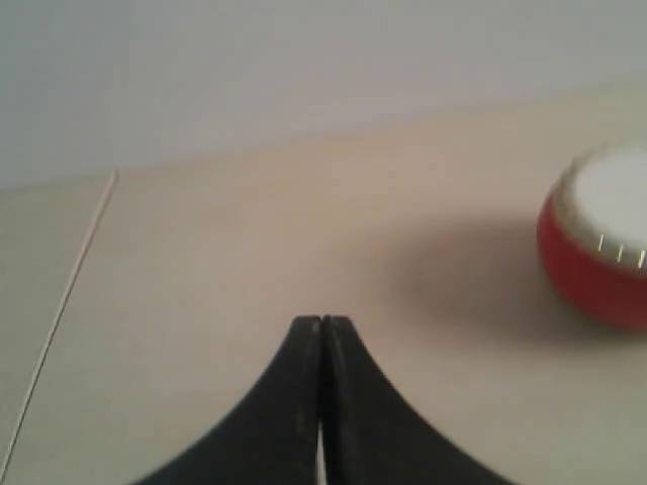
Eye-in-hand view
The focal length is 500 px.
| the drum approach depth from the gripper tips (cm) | 20 |
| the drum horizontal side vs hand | right |
